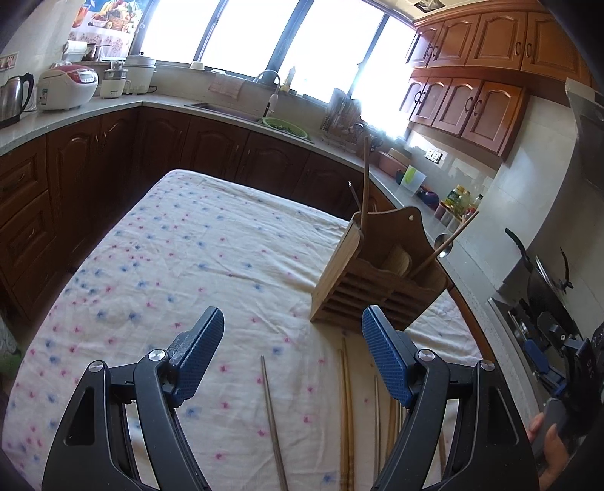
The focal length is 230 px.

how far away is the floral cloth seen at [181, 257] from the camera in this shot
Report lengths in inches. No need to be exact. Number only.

12

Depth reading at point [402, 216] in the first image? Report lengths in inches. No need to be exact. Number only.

11

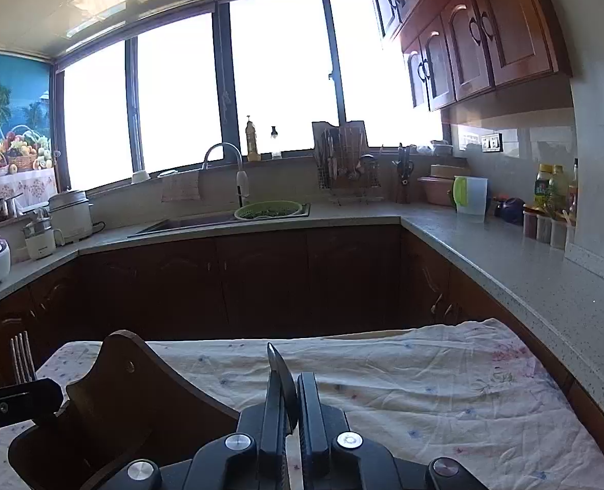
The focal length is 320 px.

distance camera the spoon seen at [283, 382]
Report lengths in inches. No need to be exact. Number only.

4

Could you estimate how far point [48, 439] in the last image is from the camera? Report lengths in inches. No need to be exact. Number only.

4

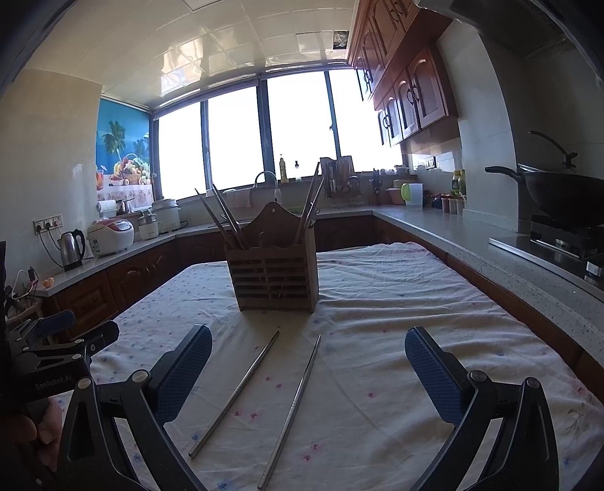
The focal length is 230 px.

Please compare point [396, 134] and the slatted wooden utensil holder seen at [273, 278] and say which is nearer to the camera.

slatted wooden utensil holder seen at [273, 278]

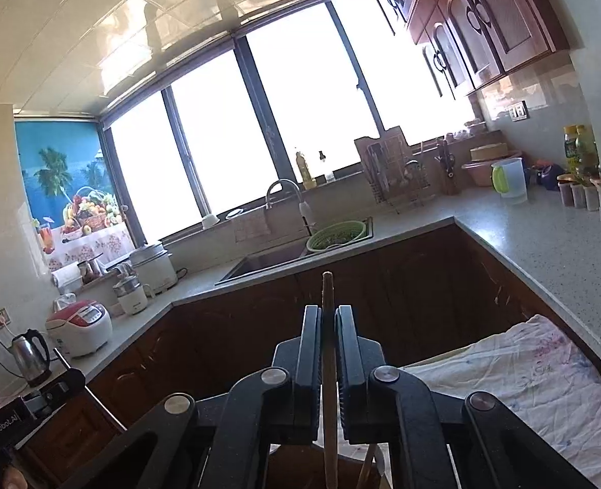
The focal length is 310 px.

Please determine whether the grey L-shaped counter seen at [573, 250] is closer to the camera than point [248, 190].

yep

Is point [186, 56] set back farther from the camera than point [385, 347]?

yep

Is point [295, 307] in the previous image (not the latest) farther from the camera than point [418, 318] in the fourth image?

nope

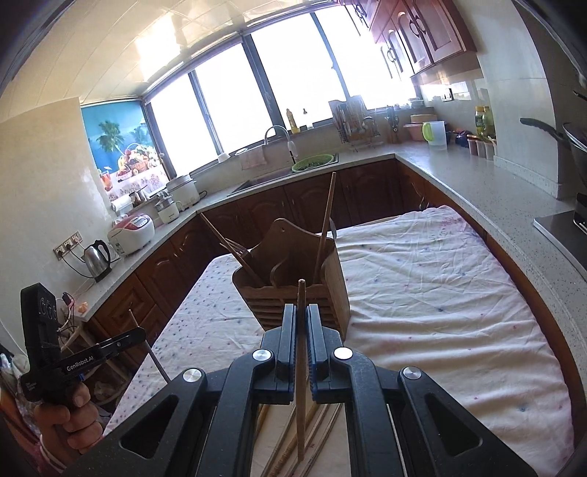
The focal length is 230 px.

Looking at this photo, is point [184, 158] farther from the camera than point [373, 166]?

yep

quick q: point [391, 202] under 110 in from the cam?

yep

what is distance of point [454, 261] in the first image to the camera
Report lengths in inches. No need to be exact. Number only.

25

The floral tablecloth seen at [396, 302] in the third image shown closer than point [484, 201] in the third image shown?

yep

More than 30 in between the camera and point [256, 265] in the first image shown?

nope

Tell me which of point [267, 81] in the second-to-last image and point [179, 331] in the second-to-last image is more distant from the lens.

point [267, 81] in the second-to-last image

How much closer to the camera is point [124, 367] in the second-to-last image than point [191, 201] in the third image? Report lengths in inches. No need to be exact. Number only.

37

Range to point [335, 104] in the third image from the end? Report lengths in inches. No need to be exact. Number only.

74

